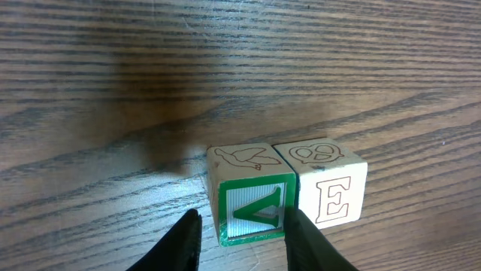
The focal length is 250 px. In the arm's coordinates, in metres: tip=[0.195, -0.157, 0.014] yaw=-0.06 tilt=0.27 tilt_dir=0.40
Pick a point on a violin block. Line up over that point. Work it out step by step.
Violin block: at (329, 168)
Where the gripper would land: (239, 222)
Error right in the picture ≈ 0.036 m
Error up in the picture ≈ 0.020 m
Picture right, in the arm's axes = (cos(yaw), sin(yaw)) = (cos(-0.06), sin(-0.06)) = (0.998, -0.060)
Picture up, in the arm's axes = (-sin(yaw), cos(yaw)) = (0.060, 0.998)
Move = error right × picture right + error up × picture up = 0.036 × (0.998, -0.060) + 0.020 × (0.060, 0.998) = (0.037, 0.018) m
Goal = tip + move = (0.195, -0.157) + (0.037, 0.018) = (0.232, -0.139) m
Distance to move = √(0.037² + 0.018²) = 0.041 m
Lined up to begin with (within 0.02 m)? 0.041 ≥ 0.02, so no
